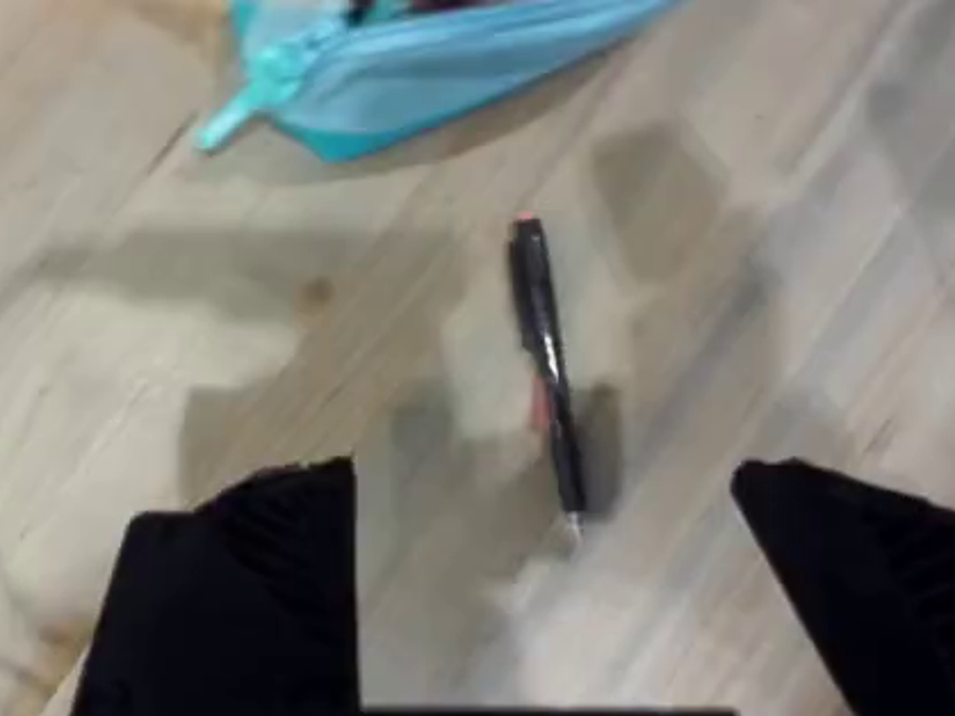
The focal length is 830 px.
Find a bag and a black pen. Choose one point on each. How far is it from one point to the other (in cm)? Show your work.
Bag: pixel (363, 83), depth: about 28.9 cm
Black pen: pixel (532, 277), depth: about 35.1 cm
Difference across the image: about 9.1 cm
Depth difference = 35.1 - 28.9 = 6.2 cm
Total distance = sqrt(difference across the image^2 + depth difference^2) = sqrt(9.1^2 + 6.2^2) = 11.0 cm
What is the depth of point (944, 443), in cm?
39.3
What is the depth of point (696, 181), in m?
0.370
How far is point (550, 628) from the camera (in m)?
0.369
